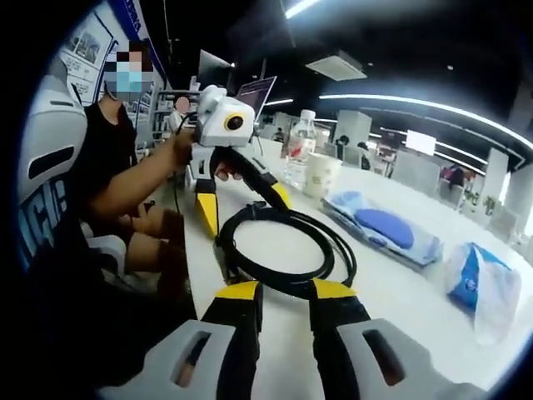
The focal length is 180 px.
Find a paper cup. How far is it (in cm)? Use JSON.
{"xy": [322, 168], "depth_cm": 32.2}
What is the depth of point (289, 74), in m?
3.800
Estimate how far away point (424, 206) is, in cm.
52.5
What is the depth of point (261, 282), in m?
0.125
